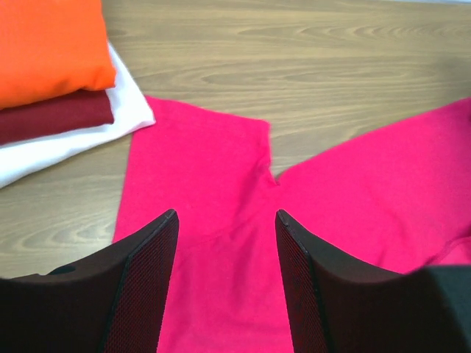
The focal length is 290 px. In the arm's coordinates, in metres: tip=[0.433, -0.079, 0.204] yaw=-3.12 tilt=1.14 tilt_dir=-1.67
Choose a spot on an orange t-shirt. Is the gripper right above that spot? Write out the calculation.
Orange t-shirt: pixel (54, 55)
Going straight down, the gripper lands at: (192, 236)
Gap right in the picture ≈ -0.129 m
Gap up in the picture ≈ 0.144 m
Picture right, in the arm's axes = (cos(yaw), sin(yaw)) = (cos(-3.12), sin(-3.12)) = (-1.000, -0.022)
Picture up, in the arm's axes = (-sin(yaw), cos(yaw)) = (0.022, -1.000)
Move = gap right × picture right + gap up × picture up = -0.129 × (-1.000, -0.022) + 0.144 × (0.022, -1.000) = (0.132, -0.141) m
Goal = tip + move = (0.433, -0.079) + (0.132, -0.141) = (0.565, -0.220) m
Length of the move = √(0.132² + (-0.141)²) = 0.193 m
Lined up (within 0.02 m)? 0.193 ≥ 0.02, so no
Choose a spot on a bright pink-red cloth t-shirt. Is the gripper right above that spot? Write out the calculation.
Bright pink-red cloth t-shirt: pixel (386, 195)
Going straight down, the gripper lands at: (192, 236)
Gap right in the picture ≈ 0.264 m
Gap up in the picture ≈ 0.058 m
Picture right, in the arm's axes = (cos(yaw), sin(yaw)) = (cos(-3.12), sin(-3.12)) = (-1.000, -0.022)
Picture up, in the arm's axes = (-sin(yaw), cos(yaw)) = (0.022, -1.000)
Move = gap right × picture right + gap up × picture up = 0.264 × (-1.000, -0.022) + 0.058 × (0.022, -1.000) = (-0.263, -0.064) m
Goal = tip + move = (0.433, -0.079) + (-0.263, -0.064) = (0.170, -0.143) m
Length of the move = √((-0.263)² + (-0.064)²) = 0.271 m
Lined up (within 0.02 m)? 0.271 ≥ 0.02, so no
